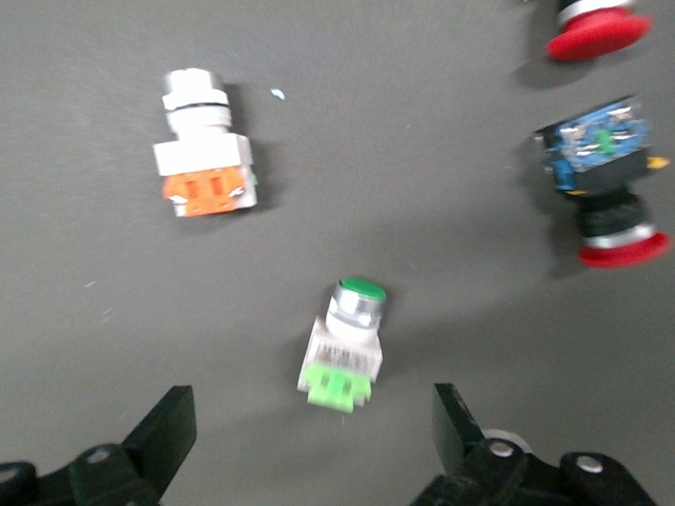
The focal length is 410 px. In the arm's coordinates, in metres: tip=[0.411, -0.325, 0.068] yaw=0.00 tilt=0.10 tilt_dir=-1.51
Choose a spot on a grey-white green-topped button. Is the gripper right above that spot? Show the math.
Grey-white green-topped button: at (342, 352)
Spot straight below the gripper: (319, 366)
Offset right in the image: about 0.012 m
Offset up in the image: about 0.008 m
Image right, in the arm's axes = (cos(yaw), sin(yaw)) = (cos(0.00), sin(0.00)) = (1.000, 0.000)
Image up, in the arm's axes = (-sin(yaw), cos(yaw)) = (0.000, 1.000)
Move = offset right * image right + offset up * image up = 0.012 * (1.000, 0.000) + 0.008 * (0.000, 1.000) = (0.012, 0.008) m
Target = tip + move = (0.411, -0.325) + (0.012, 0.008) = (0.423, -0.317) m
Length of the move = sqrt(0.012^2 + 0.008^2) = 0.014 m
Lined up (within 0.02 m)? 0.014 < 0.02, so yes
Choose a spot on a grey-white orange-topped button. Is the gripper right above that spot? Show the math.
Grey-white orange-topped button: at (205, 157)
Spot straight below the gripper: (319, 366)
Offset right in the image: about -0.048 m
Offset up in the image: about 0.104 m
Image right, in the arm's axes = (cos(yaw), sin(yaw)) = (cos(0.00), sin(0.00)) = (1.000, 0.000)
Image up, in the arm's axes = (-sin(yaw), cos(yaw)) = (0.000, 1.000)
Move = offset right * image right + offset up * image up = -0.048 * (1.000, 0.000) + 0.104 * (0.000, 1.000) = (-0.048, 0.104) m
Target = tip + move = (0.411, -0.325) + (-0.048, 0.104) = (0.363, -0.221) m
Length of the move = sqrt((-0.048)^2 + 0.104^2) = 0.115 m
Lined up (within 0.02 m)? 0.115 >= 0.02, so no
